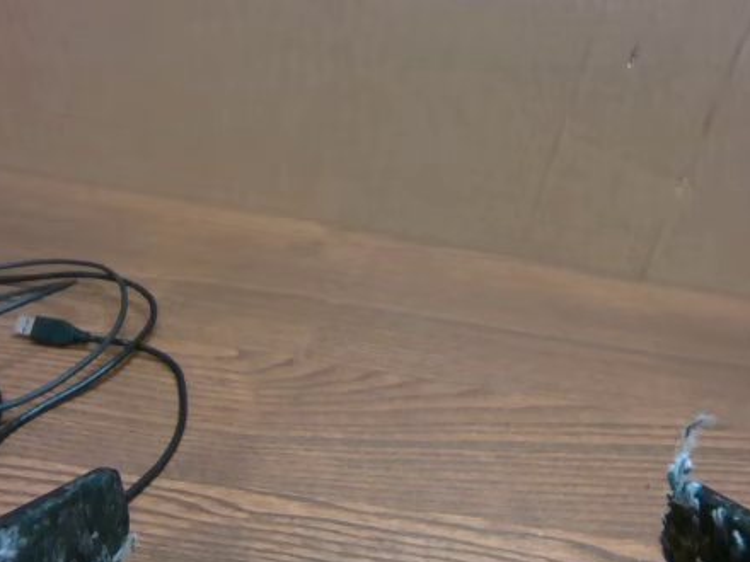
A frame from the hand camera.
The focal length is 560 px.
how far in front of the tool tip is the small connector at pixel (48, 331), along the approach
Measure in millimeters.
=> 247 mm.
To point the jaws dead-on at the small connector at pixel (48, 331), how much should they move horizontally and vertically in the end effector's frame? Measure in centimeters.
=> You'd move 23 cm left and 10 cm down.
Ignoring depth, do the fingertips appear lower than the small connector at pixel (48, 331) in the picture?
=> Yes.
